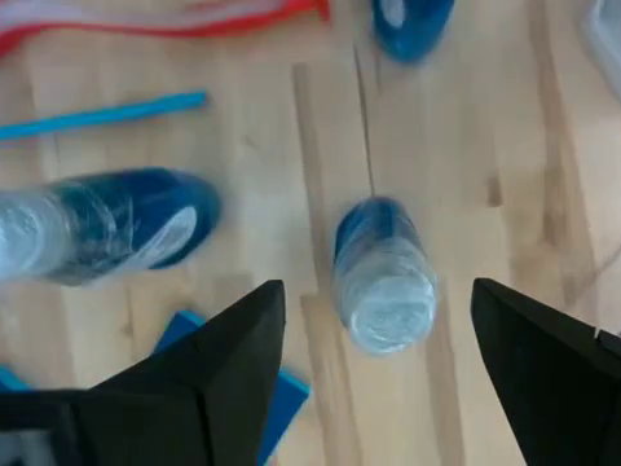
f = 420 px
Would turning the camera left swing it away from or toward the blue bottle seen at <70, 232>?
toward
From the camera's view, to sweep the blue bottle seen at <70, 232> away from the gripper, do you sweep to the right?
no
